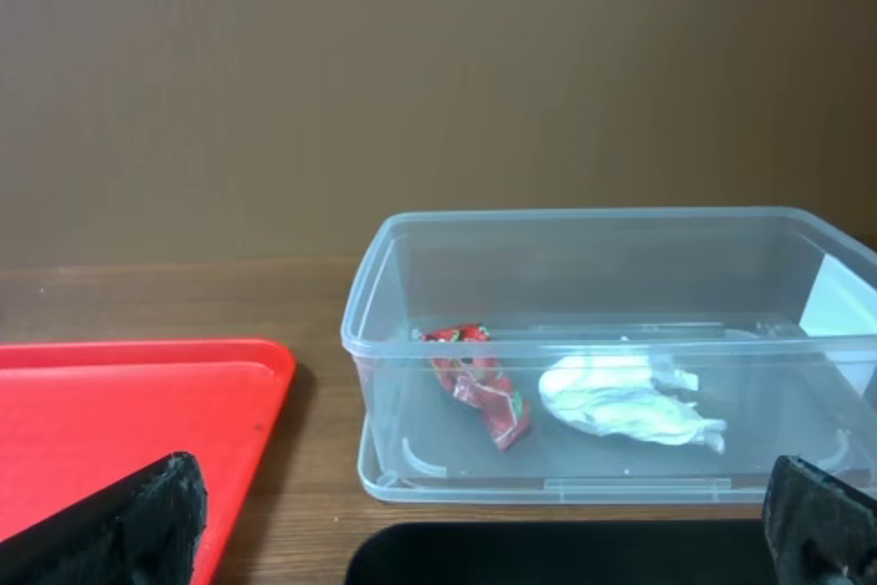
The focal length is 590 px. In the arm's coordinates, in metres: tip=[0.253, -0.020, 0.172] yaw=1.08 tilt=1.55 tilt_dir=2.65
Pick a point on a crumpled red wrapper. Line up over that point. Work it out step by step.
Crumpled red wrapper: at (476, 387)
Where the gripper would land: below the image
Gap right in the image ≈ -0.006 m
Gap up in the image ≈ 0.171 m
Image right, in the arm's axes = (cos(yaw), sin(yaw)) = (cos(1.08), sin(1.08)) = (0.471, 0.882)
Image up, in the arm's axes = (-sin(yaw), cos(yaw)) = (-0.882, 0.471)
Move = gap right × image right + gap up × image up = -0.006 × (0.471, 0.882) + 0.171 × (-0.882, 0.471) = (-0.154, 0.075) m
New position = tip + move = (0.253, -0.020) + (-0.154, 0.075) = (0.099, 0.055) m
Length of the move = √((-0.154)² + 0.075²) = 0.171 m
Already lined up (within 0.02 m)? 0.171 ≥ 0.02, so no
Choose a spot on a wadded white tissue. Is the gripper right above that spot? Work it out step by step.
Wadded white tissue: at (623, 395)
Where the gripper would land: below the image
Gap right in the image ≈ 0.070 m
Gap up in the image ≈ 0.175 m
Image right, in the arm's axes = (cos(yaw), sin(yaw)) = (cos(1.08), sin(1.08)) = (0.471, 0.882)
Image up, in the arm's axes = (-sin(yaw), cos(yaw)) = (-0.882, 0.471)
Move = gap right × image right + gap up × image up = 0.070 × (0.471, 0.882) + 0.175 × (-0.882, 0.471) = (-0.121, 0.144) m
New position = tip + move = (0.253, -0.020) + (-0.121, 0.144) = (0.132, 0.124) m
Length of the move = √((-0.121)² + 0.144²) = 0.188 m
Lined up (within 0.02 m)? 0.188 ≥ 0.02, so no
